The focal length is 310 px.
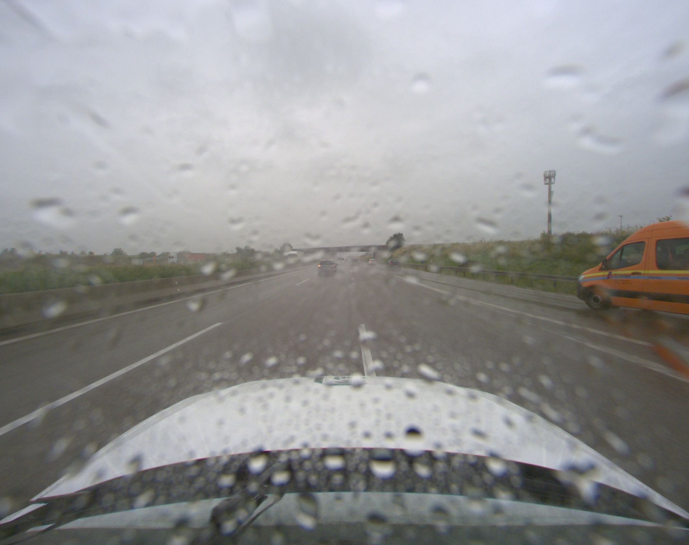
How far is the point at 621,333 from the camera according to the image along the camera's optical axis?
21.2 feet

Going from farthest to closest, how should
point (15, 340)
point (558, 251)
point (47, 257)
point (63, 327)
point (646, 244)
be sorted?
point (47, 257) > point (558, 251) > point (646, 244) > point (63, 327) > point (15, 340)

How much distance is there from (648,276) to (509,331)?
5087mm

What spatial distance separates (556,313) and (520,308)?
36.9 inches

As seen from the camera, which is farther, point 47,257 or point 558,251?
point 47,257

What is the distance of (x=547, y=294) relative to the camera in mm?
13880

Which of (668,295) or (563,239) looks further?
(563,239)

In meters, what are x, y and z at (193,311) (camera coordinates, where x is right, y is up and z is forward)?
(-4.59, -1.16, 9.41)

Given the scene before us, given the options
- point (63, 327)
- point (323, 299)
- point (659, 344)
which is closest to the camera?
point (659, 344)

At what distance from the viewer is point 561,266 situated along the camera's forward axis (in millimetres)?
22003

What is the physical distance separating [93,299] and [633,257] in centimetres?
1597

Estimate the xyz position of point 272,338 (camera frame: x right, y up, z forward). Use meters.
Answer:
(-1.41, -1.26, 6.11)

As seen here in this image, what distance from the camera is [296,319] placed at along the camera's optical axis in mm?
7962

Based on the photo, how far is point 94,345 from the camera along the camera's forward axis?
5.71 metres

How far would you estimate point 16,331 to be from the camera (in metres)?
7.23

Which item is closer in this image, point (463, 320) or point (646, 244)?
point (463, 320)

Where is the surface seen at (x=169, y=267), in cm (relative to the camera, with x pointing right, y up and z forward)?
(-868, 26, 1516)

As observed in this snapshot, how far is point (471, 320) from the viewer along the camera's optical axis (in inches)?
294

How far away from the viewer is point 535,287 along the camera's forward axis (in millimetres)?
17816

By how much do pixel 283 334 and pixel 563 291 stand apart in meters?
15.1

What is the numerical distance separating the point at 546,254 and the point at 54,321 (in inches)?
1149

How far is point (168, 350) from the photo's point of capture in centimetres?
537

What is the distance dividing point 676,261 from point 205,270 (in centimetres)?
1921
